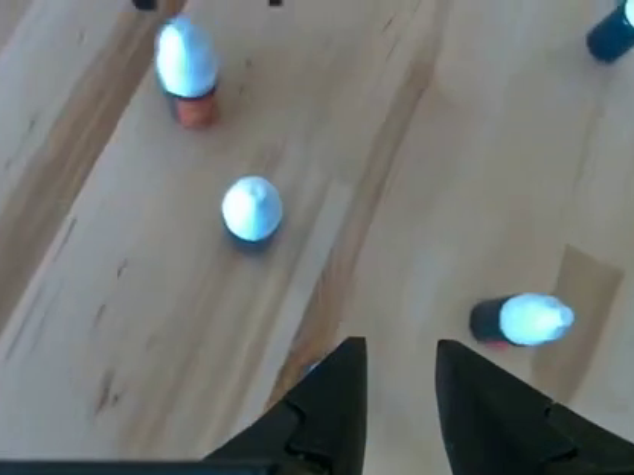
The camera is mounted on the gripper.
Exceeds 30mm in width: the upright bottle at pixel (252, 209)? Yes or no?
no
